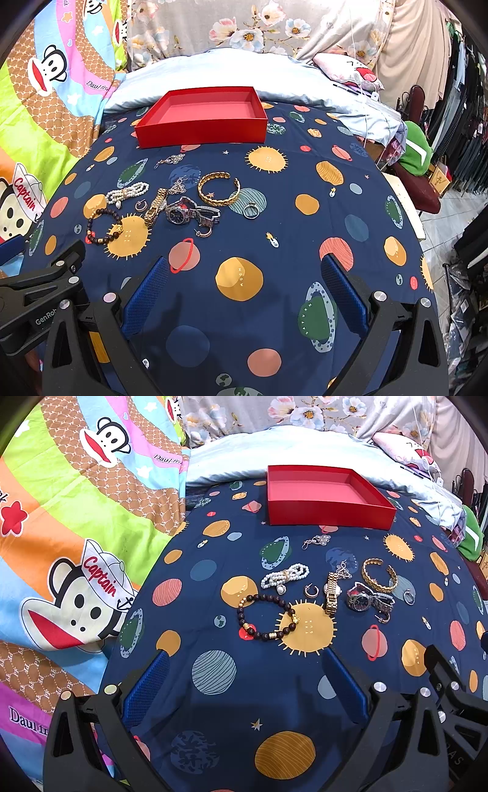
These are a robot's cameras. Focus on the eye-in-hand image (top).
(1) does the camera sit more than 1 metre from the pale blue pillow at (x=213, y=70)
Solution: no
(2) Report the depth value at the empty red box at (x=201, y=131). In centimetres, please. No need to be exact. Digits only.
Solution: 30
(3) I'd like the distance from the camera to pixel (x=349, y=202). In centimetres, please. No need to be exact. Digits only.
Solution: 25
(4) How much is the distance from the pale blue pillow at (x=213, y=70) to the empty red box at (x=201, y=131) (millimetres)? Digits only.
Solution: 581
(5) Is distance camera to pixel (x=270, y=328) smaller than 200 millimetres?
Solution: yes
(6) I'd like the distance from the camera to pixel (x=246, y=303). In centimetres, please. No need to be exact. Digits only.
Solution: 16
